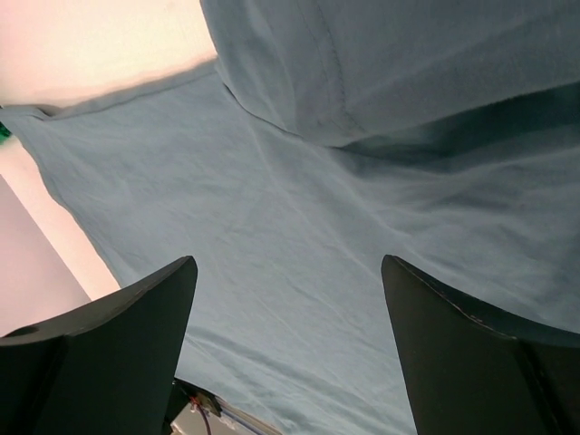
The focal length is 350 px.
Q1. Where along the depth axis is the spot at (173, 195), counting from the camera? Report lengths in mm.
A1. 322 millimeters

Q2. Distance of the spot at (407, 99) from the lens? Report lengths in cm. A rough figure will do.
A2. 16 centimeters

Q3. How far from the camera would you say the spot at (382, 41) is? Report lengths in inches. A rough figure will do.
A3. 6 inches

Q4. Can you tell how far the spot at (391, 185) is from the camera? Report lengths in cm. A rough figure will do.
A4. 19 centimeters

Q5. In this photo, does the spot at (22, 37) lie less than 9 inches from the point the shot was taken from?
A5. no

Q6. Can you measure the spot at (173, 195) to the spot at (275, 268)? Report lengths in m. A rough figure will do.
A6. 0.12 meters

